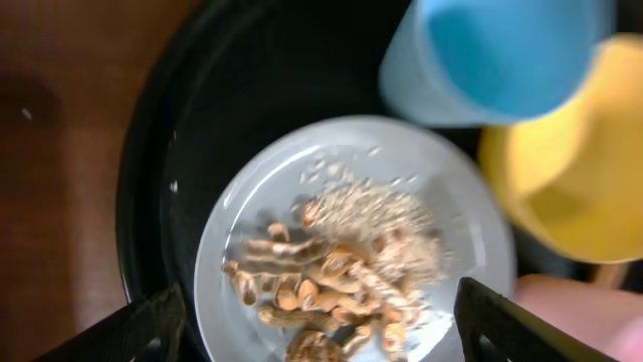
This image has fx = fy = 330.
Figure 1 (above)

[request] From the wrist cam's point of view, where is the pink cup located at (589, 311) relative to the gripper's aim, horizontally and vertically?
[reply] About 12.9cm to the right and 5.2cm down.
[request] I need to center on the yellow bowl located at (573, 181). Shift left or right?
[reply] Right, no doubt.
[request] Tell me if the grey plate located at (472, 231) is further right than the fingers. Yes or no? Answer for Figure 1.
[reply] Yes
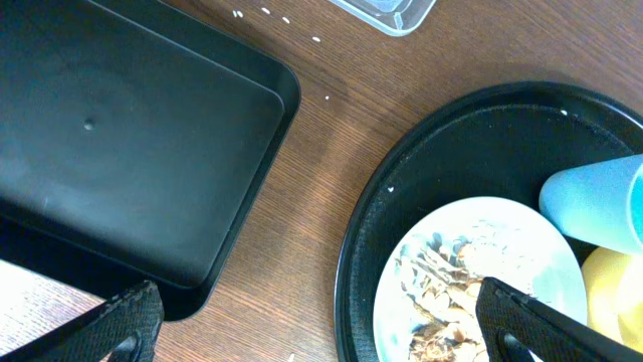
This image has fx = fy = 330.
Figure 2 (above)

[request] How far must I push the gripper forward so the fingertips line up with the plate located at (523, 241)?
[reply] 15.9cm.
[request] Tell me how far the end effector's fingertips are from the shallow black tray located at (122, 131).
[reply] About 22.1cm straight-line.
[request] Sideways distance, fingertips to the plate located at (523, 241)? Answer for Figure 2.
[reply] Estimate: 17.4cm to the right.
